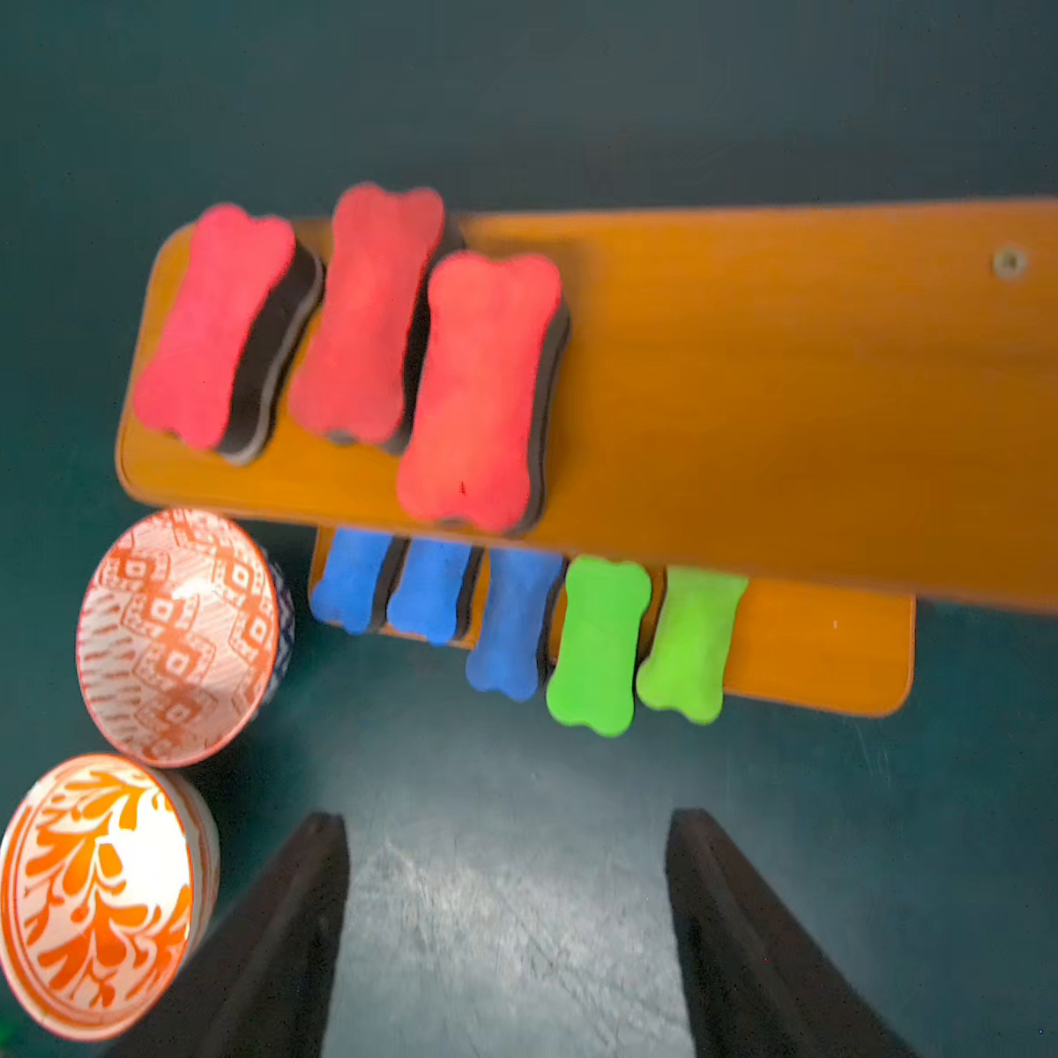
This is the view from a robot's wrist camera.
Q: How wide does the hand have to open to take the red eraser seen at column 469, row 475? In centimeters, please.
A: about 3.5 centimeters
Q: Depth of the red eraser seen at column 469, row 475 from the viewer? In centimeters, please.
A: about 15.4 centimeters
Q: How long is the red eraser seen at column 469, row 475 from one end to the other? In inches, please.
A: about 2.7 inches
